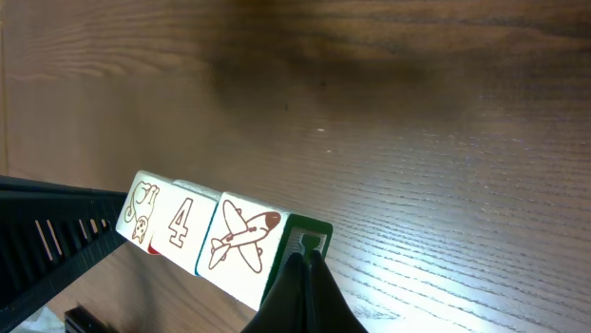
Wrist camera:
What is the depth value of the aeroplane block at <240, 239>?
Depth: 98 millimeters.
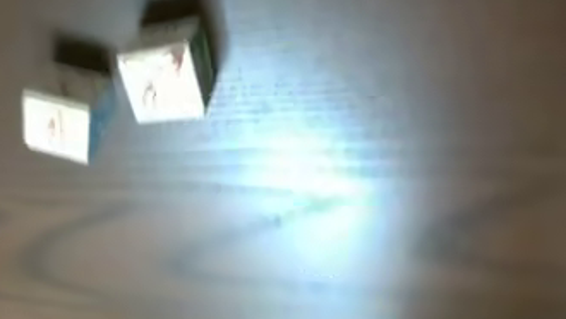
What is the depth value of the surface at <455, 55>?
Depth: 237 millimeters.
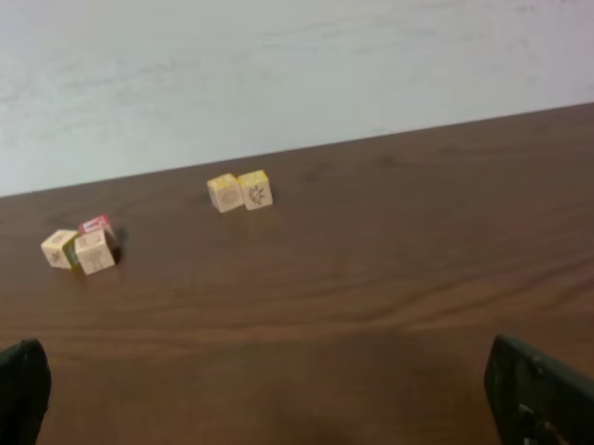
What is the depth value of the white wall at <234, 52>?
Depth: 540 millimeters.
